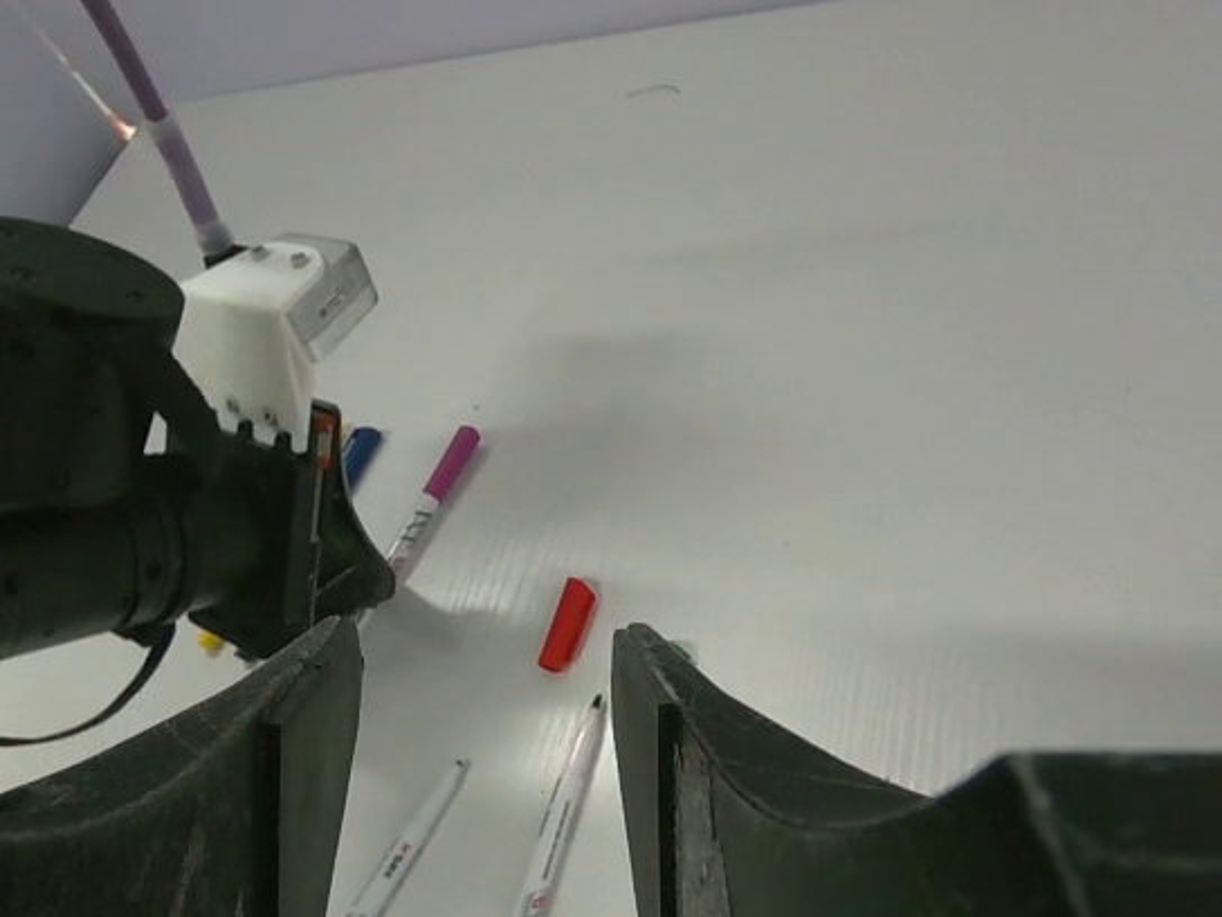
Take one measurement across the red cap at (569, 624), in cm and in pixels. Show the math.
Actual size ≈ 4.1 cm
Endpoints: (553, 671), (585, 583)
Size in the image = √((585 − 553)² + (671 − 583)²) = 94 px
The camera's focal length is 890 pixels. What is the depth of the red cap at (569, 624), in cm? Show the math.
Distance = focal length × actual size ÷ size in the image = 890 × 4.1 ÷ 94 = 38.8 cm
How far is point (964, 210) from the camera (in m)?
0.425
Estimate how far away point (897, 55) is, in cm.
49.2
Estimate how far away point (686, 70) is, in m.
0.553
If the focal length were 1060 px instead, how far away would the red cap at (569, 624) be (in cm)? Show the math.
Distance = focal length × actual size ÷ size in the image = 1060 × 4.1 ÷ 94 = 46.2 cm
